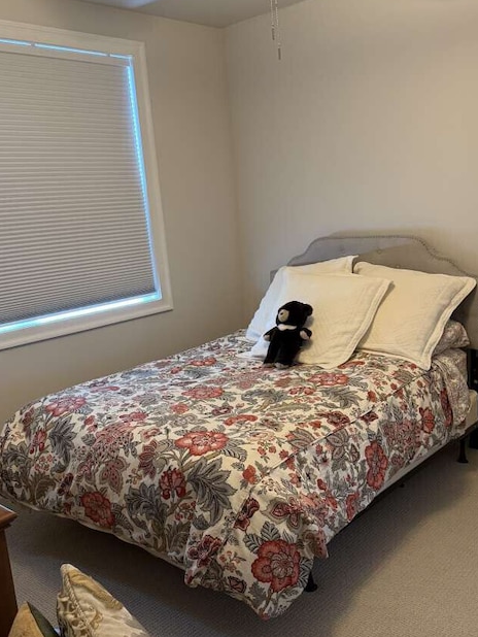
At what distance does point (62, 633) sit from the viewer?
1.23 m

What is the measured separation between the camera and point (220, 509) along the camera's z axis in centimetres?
197

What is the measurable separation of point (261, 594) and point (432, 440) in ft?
4.01

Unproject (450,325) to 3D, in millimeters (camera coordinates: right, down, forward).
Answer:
(1069, 34, 3130)

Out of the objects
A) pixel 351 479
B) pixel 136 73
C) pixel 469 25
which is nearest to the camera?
pixel 351 479

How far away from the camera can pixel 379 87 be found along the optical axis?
137 inches

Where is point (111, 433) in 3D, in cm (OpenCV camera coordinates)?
(-48, 43, 235)

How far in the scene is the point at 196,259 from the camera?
13.7 feet

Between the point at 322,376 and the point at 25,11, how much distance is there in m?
2.37

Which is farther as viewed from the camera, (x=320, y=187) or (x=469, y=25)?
(x=320, y=187)

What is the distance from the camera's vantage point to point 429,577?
233 cm

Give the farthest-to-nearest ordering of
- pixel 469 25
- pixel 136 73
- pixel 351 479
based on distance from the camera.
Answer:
pixel 136 73
pixel 469 25
pixel 351 479

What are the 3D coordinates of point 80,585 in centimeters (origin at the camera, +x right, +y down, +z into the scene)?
(-32, 54, 126)

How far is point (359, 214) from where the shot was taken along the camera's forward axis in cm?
371

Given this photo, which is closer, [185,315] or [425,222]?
[425,222]

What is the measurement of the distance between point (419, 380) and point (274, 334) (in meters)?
0.73

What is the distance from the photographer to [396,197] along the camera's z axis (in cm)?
353

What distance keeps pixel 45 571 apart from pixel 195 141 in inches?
107

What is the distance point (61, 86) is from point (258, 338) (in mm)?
1737

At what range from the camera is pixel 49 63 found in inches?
133

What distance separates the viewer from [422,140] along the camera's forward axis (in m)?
3.37

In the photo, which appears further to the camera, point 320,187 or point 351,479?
point 320,187

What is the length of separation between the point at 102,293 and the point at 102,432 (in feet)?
4.90
